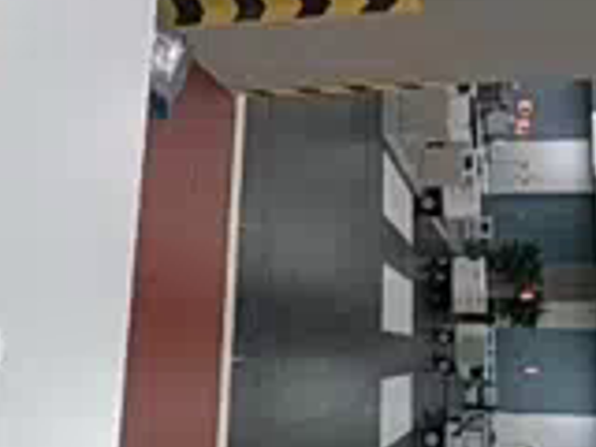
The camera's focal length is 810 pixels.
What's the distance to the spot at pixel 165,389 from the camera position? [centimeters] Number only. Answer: 263
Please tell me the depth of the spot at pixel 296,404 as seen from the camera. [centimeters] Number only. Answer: 413
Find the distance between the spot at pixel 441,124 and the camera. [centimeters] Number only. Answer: 769
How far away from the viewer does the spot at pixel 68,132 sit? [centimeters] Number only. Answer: 44
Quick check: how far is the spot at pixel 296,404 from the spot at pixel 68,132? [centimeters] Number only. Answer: 381
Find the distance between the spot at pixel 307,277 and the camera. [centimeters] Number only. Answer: 434
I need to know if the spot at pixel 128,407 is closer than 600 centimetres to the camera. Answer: yep
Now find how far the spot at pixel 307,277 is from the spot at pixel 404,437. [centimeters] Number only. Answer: 398
